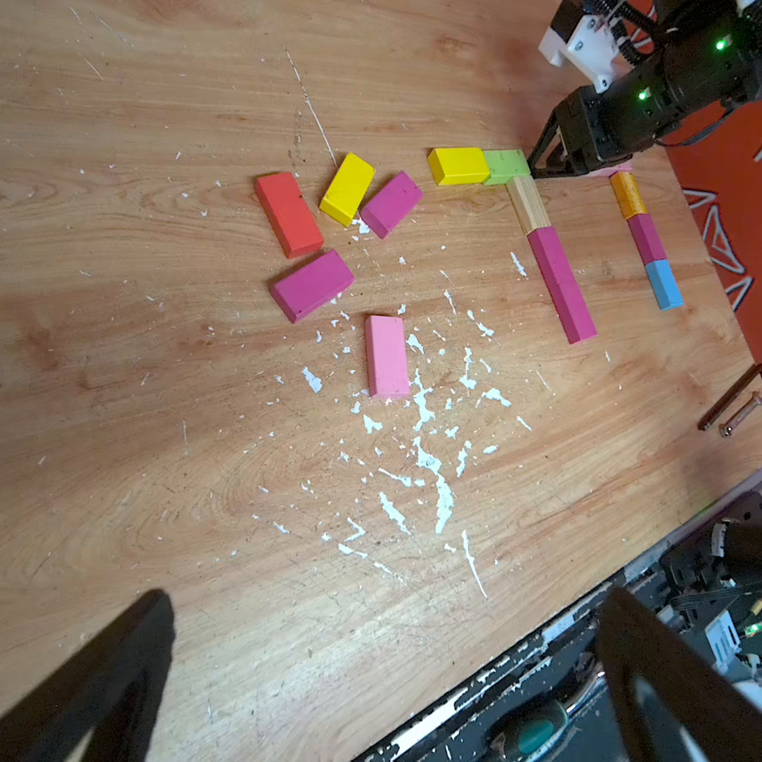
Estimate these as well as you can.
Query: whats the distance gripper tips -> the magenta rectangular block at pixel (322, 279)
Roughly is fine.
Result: 26 cm.
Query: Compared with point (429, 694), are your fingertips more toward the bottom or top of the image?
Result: Top.
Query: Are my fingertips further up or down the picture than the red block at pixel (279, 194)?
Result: Down.
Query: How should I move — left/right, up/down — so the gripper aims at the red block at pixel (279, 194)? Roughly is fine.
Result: Left by 8 cm / up by 5 cm.
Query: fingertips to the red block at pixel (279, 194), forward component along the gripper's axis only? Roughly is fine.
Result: 29 cm.
